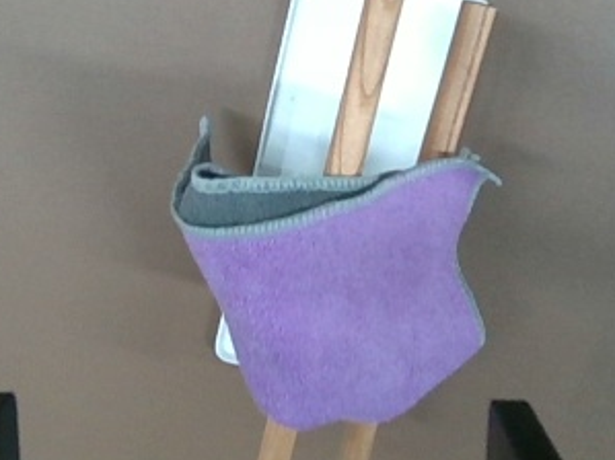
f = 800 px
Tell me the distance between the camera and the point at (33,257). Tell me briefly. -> Approximately 47.7 cm.
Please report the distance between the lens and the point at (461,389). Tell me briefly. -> The camera is 50.4 cm from the point at (461,389).
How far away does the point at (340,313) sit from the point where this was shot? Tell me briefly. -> Its depth is about 33.5 cm.
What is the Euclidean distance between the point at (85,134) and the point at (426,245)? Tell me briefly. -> Best guess: 21.3 cm.
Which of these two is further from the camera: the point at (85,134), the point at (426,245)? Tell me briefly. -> The point at (85,134), I'd say.
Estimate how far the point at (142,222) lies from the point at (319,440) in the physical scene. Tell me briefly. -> approx 17.9 cm
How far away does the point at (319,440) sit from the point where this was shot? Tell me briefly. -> 51.9 cm or so.
